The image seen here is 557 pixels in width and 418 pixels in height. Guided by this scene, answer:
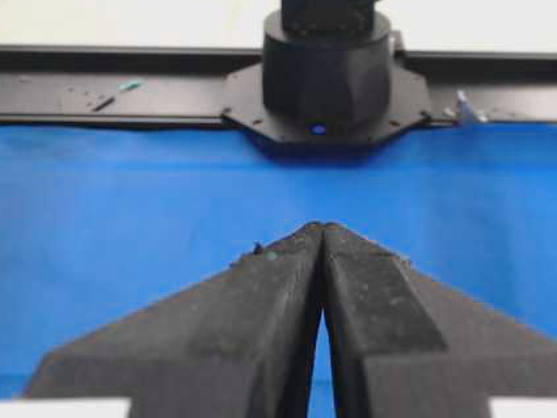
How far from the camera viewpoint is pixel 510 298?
1.941 ft

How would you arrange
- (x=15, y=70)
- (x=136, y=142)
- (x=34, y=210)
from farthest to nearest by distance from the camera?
1. (x=15, y=70)
2. (x=136, y=142)
3. (x=34, y=210)

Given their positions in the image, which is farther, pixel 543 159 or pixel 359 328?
pixel 543 159

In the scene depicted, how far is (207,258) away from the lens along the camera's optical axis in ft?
2.09

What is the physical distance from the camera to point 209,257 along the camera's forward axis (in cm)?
63.8

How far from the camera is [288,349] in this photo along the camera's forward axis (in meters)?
0.12

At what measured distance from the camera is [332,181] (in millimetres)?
724

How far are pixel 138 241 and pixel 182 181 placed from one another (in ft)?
0.30

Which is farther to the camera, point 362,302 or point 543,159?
point 543,159

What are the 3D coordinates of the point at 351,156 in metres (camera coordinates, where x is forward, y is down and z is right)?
(0.754, -0.047, 0.066)

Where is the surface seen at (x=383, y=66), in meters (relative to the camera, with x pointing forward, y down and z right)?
(0.762, -0.131, 0.096)

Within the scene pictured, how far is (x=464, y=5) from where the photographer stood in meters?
2.64

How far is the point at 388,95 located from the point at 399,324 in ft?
2.31

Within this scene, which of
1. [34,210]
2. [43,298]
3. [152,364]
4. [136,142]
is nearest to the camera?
[152,364]

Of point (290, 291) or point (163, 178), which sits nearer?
point (290, 291)

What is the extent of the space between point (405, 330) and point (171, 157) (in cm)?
66.9

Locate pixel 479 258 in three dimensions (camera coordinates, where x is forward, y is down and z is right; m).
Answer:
(0.630, 0.038, 0.153)

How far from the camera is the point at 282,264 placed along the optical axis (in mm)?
132

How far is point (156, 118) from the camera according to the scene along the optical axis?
0.80 meters

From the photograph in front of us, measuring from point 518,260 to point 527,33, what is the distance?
1981 millimetres

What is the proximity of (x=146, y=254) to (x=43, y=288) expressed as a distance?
0.08 meters

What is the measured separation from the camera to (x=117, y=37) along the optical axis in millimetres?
2498
